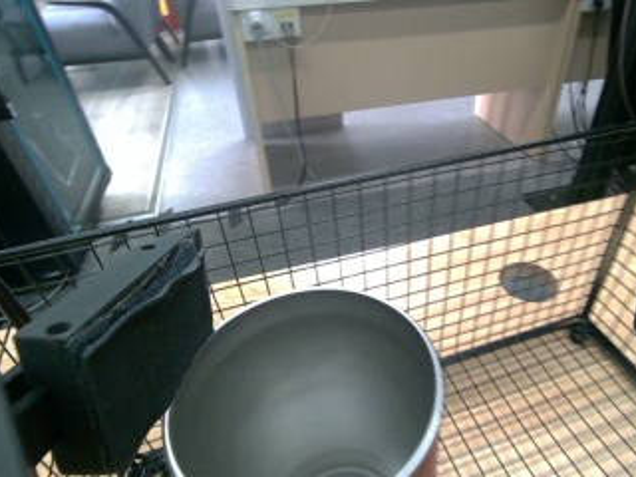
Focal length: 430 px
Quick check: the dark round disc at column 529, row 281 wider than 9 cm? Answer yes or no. No
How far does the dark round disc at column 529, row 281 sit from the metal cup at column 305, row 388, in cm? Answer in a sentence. Measured point to point, the metal cup at column 305, row 388 and the dark round disc at column 529, row 281 are 25.1 cm apart.
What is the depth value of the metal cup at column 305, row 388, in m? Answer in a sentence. From where the picture was taken, the metal cup at column 305, row 388 is about 0.178 m away.
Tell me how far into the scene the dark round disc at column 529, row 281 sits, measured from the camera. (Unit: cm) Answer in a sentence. The dark round disc at column 529, row 281 has a depth from the camera of 37.0 cm.
